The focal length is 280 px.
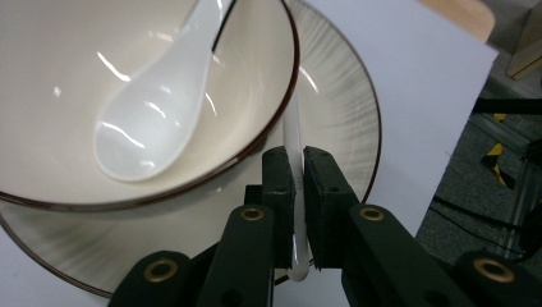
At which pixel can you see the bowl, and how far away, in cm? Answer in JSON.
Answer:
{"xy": [63, 77], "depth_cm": 11.7}

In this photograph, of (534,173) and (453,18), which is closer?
(453,18)

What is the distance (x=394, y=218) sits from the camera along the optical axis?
0.222ft

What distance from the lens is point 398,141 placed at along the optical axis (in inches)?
6.91

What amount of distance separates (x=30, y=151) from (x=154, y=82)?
0.052m

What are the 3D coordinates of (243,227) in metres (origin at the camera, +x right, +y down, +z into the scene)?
(-0.006, 0.017, 0.066)

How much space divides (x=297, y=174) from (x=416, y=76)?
6.00 inches

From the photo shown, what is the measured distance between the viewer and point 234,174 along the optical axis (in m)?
0.145

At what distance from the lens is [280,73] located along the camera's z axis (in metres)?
0.099

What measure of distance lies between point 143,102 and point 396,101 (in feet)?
0.516

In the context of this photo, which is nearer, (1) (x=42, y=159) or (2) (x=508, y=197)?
(1) (x=42, y=159)

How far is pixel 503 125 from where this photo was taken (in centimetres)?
102.0

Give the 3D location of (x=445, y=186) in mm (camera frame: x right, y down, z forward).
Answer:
(573, 108, 903)

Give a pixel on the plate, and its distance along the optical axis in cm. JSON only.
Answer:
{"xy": [339, 102], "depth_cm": 15.9}

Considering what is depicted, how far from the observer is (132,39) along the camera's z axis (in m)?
0.128

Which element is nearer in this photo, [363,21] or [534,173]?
[363,21]

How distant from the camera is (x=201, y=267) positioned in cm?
6.3

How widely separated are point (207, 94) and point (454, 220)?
980mm

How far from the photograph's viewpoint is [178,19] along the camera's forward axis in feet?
0.414
